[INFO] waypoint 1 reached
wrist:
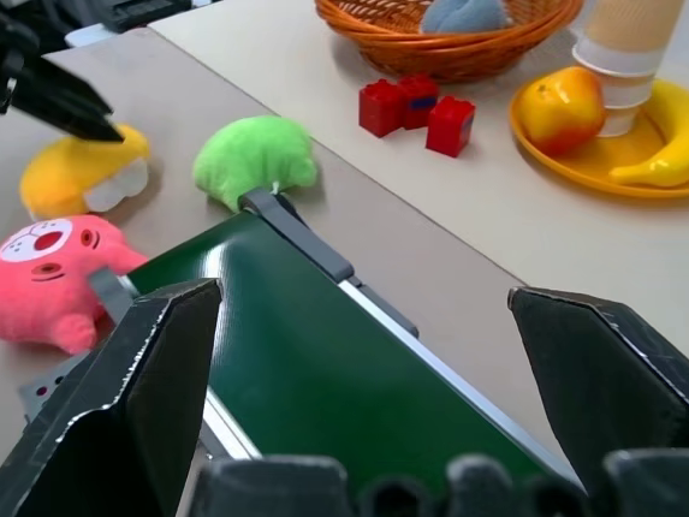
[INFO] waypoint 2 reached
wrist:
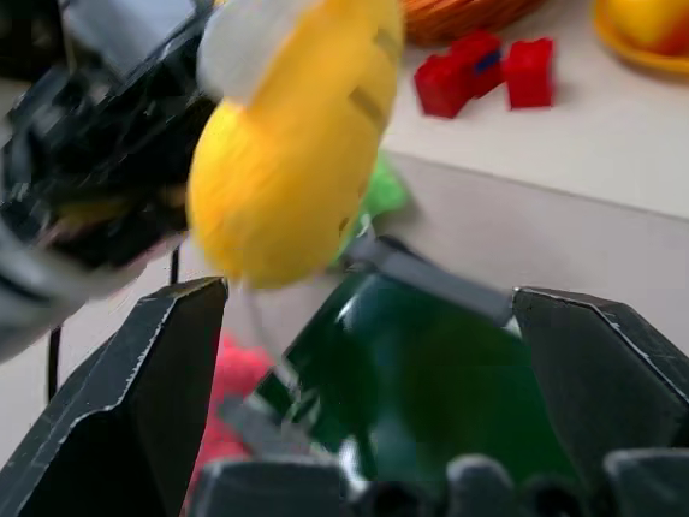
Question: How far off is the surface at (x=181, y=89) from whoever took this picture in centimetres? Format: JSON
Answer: {"result_cm": 12.0}

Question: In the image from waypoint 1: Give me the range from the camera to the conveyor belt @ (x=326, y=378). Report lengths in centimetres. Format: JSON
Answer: {"result_cm": 20.8}

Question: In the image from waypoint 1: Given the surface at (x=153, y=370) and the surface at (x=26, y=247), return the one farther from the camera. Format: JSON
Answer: {"result": "surface at (x=26, y=247)"}

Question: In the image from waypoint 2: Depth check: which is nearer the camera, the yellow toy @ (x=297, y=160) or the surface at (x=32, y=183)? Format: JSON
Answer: {"result": "yellow toy @ (x=297, y=160)"}

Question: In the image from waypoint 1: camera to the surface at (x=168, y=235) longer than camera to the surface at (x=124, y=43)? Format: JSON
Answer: {"result": false}

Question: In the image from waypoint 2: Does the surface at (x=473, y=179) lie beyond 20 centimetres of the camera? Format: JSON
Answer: {"result": true}

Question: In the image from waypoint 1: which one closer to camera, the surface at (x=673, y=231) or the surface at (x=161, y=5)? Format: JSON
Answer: {"result": "surface at (x=673, y=231)"}

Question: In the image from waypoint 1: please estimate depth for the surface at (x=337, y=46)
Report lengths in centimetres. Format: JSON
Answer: {"result_cm": 57.2}

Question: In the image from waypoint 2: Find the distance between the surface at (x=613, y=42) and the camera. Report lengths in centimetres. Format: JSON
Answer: {"result_cm": 33.6}

